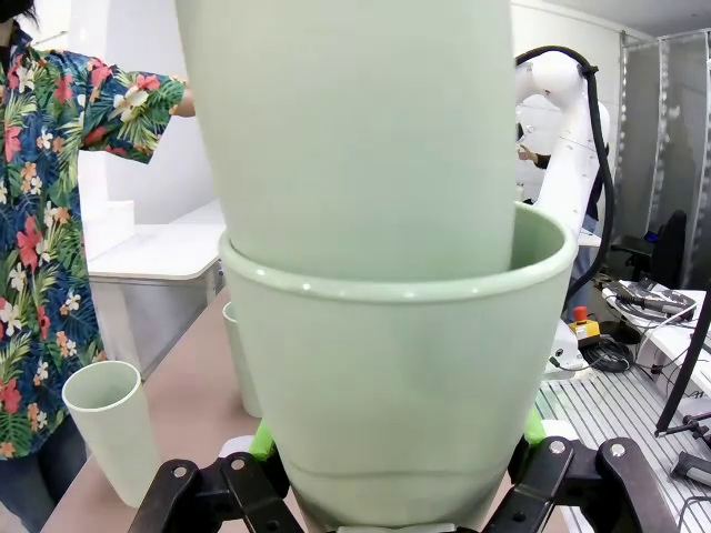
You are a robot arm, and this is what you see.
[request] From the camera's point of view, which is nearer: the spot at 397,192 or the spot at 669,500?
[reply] spot at 397,192
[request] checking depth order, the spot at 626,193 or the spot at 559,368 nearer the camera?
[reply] spot at 559,368
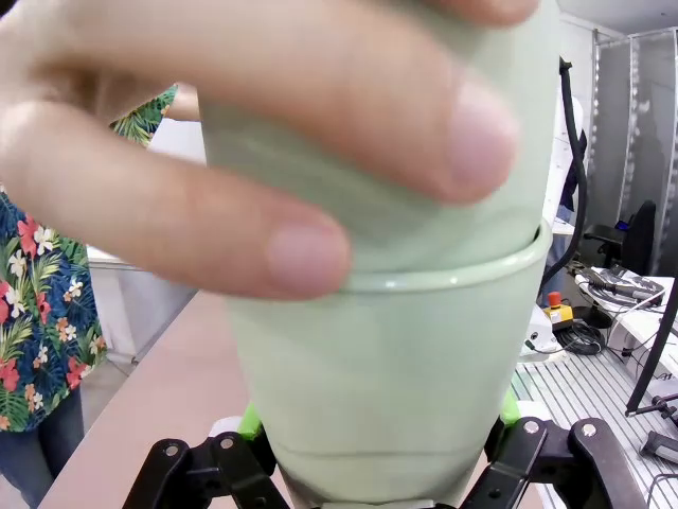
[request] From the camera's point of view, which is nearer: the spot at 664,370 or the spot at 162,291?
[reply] spot at 664,370
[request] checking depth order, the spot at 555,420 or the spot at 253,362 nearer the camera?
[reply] spot at 253,362
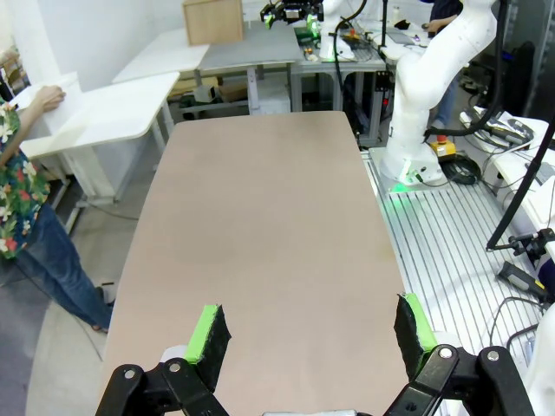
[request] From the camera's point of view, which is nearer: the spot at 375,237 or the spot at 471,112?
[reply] spot at 375,237
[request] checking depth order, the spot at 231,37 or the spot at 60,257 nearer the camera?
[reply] spot at 60,257
